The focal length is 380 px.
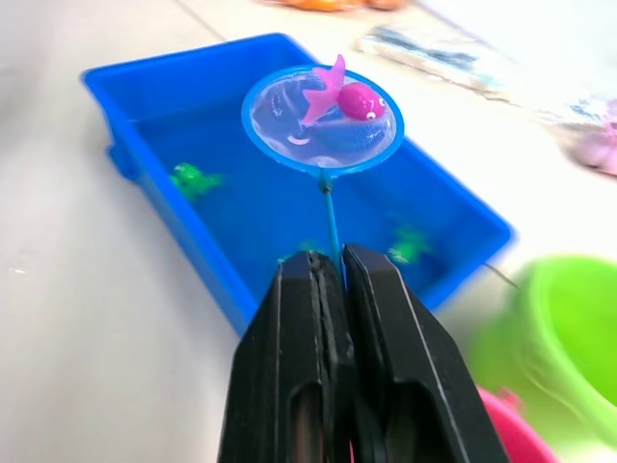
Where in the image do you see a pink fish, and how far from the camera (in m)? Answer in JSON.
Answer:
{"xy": [348, 99], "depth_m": 0.181}

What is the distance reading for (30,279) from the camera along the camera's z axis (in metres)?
0.252

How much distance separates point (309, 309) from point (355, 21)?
1.986 feet

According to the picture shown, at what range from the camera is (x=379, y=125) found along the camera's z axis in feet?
0.574

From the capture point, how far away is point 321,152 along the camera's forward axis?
0.165 m

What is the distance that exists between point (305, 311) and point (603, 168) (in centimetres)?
50.7

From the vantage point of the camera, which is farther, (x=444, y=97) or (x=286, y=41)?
(x=444, y=97)

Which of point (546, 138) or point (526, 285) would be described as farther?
point (546, 138)

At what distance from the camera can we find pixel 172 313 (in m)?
0.250

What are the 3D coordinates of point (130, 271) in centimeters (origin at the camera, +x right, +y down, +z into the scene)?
(-12.5, 3.0, 26.4)

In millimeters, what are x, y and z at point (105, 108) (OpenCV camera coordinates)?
(-146, -86, 269)

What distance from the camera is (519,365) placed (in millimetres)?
196

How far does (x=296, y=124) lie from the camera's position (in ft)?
0.570

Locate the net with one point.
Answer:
(323, 120)

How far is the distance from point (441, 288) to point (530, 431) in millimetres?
81

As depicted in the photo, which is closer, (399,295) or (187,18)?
(399,295)

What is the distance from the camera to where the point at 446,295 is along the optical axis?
21.8 cm

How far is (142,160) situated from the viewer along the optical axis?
0.248m

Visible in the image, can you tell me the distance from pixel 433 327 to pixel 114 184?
0.994 feet
